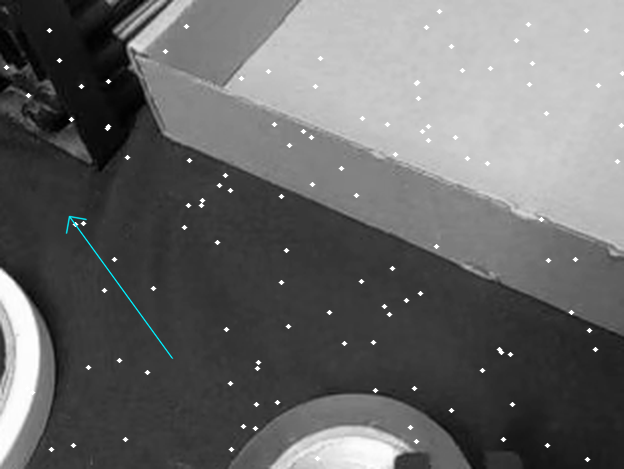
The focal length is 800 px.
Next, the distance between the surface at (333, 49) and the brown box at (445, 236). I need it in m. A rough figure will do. 0.10 metres
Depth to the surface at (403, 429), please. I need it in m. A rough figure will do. 0.19 metres
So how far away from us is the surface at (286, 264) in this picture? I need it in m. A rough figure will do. 0.24 metres
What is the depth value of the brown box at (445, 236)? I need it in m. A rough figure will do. 0.22 metres
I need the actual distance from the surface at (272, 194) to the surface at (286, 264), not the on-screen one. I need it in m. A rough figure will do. 0.03 metres
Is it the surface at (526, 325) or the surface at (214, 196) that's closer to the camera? the surface at (526, 325)
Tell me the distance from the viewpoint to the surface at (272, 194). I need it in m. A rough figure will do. 0.26 metres
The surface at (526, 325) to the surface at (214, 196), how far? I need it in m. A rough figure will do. 0.11 metres
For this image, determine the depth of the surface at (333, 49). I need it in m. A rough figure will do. 0.29 metres
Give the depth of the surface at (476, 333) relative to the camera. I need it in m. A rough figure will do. 0.22 metres
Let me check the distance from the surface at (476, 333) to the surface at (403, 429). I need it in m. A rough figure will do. 0.04 metres
